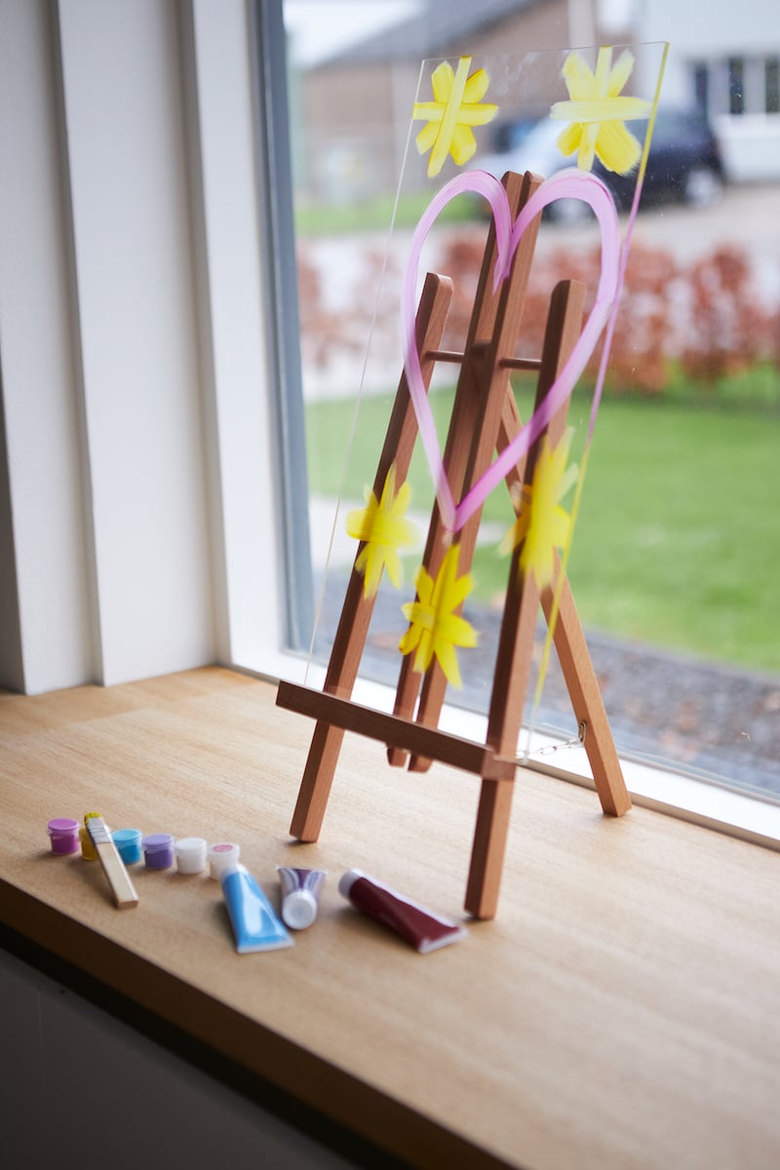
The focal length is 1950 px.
The camera sees the surface at (118, 121) at a depth of 1419 mm.
Measured from the camera, the easel leg at (356, 586) is 1103 mm away.
The depth of the paint tube at (400, 913) is 1026 mm.
Subtracting the depth of the blue paint tube at (251, 913) from that of the surface at (201, 6) gives 411 mm.
Of the wooden easel and the surface at (193, 176), the camera is farther from the surface at (193, 176).
